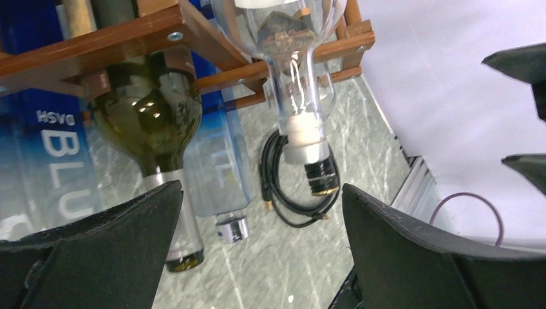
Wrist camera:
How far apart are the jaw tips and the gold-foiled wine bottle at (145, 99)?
Approximately 0.093 meters.
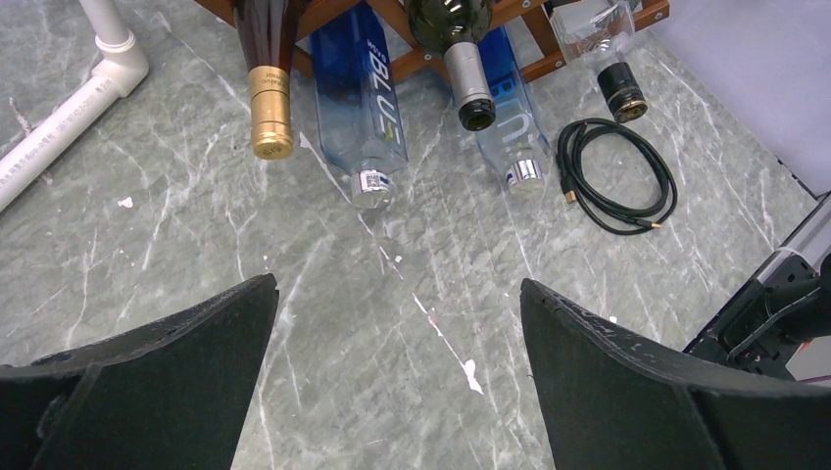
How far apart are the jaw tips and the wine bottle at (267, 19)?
Approximately 0.271 meters.
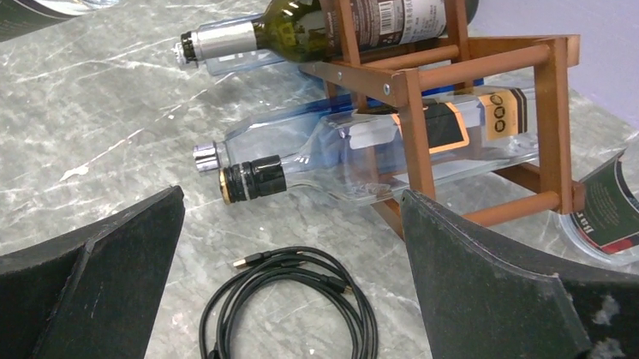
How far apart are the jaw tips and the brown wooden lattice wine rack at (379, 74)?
Approximately 0.129 meters.
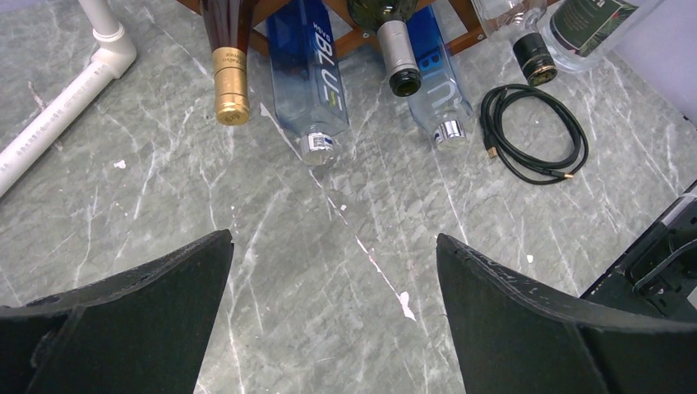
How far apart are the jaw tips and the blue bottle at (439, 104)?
Approximately 0.297 meters.
